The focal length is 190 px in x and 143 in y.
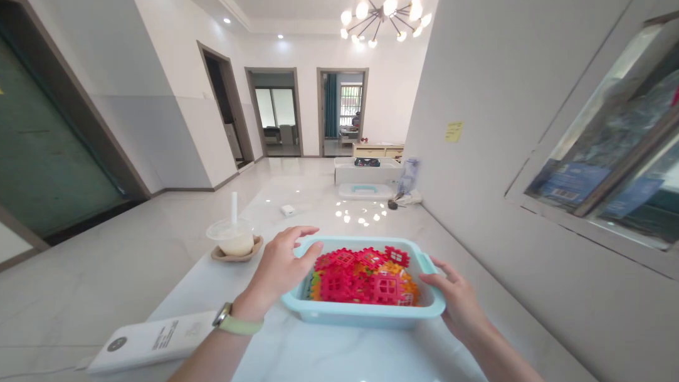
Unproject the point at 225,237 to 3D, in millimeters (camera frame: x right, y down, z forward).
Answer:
(-274, 147, 454)

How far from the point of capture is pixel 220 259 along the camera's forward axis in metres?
0.460

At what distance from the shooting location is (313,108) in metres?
3.680

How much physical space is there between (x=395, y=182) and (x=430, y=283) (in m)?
0.781

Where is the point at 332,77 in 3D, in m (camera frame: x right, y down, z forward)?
(-0.214, -4.440, 5.836)

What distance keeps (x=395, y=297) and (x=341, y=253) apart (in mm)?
135

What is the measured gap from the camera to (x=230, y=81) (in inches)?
116.90

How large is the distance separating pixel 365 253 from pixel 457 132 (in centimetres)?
55.2

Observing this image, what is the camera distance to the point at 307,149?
4.555m

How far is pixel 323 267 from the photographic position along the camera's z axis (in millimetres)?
385

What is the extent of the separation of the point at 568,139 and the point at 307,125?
4.327 metres

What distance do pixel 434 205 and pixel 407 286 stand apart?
487 mm

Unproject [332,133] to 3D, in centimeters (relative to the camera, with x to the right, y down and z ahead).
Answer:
(-28.7, -293.4, 756.1)

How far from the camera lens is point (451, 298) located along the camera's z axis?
269mm

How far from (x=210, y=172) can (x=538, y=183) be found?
287.2 centimetres

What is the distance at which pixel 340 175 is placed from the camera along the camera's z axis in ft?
3.445

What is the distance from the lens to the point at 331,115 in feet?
22.712

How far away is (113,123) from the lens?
5.950ft
